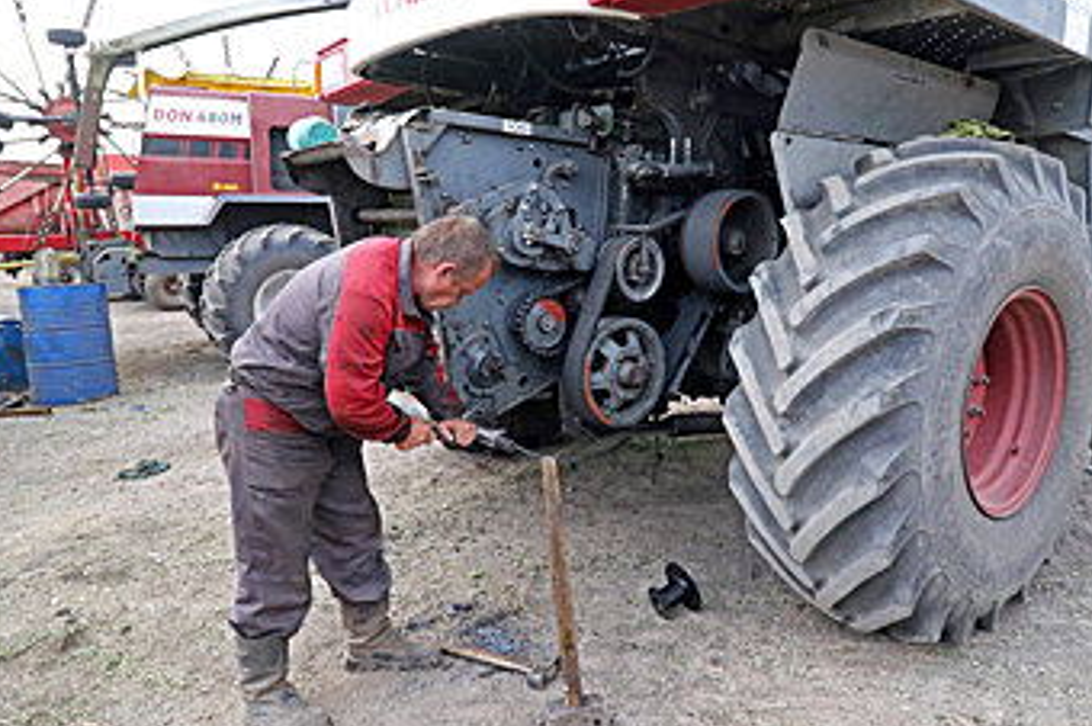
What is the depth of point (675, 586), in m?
2.691
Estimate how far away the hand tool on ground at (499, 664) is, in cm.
238.7
